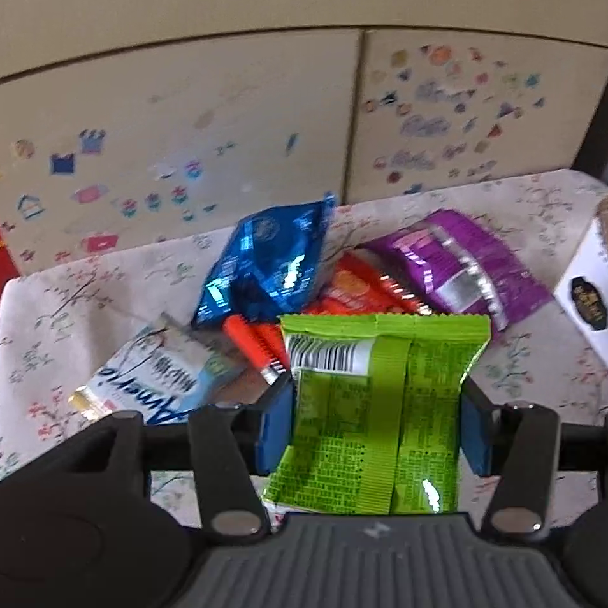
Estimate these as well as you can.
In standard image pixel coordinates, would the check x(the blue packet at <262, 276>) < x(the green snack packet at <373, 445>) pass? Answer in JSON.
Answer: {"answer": "yes"}
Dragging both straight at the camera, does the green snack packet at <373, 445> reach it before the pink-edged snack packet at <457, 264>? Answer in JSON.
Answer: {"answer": "yes"}
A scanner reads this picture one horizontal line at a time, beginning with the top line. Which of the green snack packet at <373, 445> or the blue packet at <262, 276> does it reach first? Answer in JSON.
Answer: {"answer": "the blue packet"}
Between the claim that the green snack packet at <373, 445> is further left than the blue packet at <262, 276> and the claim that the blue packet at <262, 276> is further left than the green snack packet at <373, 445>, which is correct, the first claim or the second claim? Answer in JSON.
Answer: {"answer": "the second claim"}
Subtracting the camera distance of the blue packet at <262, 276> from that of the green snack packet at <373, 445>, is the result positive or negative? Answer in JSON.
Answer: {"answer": "negative"}
